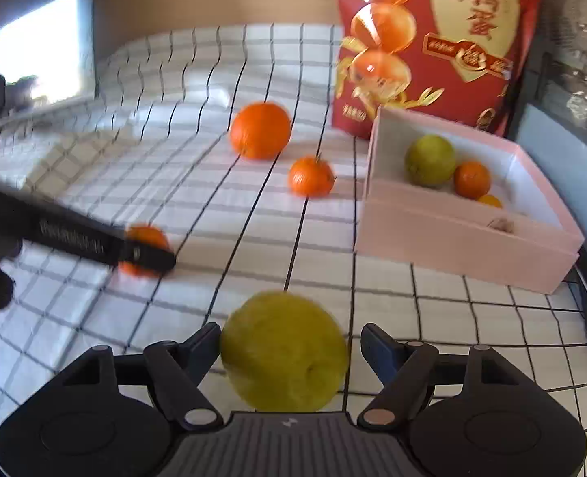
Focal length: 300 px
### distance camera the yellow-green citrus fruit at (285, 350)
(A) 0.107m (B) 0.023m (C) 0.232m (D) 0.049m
(A)

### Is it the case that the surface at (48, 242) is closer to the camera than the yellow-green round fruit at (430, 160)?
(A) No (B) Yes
(B)

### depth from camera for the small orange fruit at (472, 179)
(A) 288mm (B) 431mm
(A)

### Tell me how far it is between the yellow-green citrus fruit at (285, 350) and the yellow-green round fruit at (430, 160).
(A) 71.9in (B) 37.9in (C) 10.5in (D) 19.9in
(C)

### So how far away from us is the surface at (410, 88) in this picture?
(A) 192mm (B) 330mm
(B)

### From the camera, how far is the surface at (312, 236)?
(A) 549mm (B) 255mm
(B)

